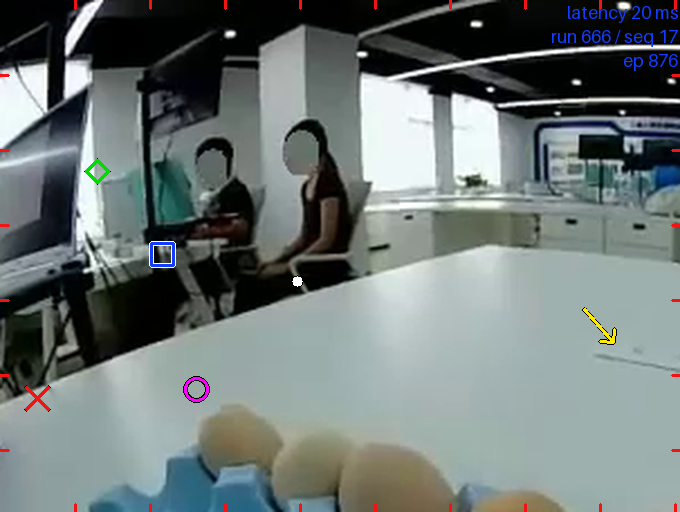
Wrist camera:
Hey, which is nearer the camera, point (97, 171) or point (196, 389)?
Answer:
point (196, 389)
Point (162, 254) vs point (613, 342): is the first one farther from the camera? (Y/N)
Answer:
Y
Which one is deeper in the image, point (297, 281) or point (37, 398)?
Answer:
point (297, 281)
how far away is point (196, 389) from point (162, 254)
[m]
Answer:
~1.69 m
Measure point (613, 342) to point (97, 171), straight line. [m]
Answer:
~4.89 m
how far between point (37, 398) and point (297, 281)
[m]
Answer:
~1.86 m
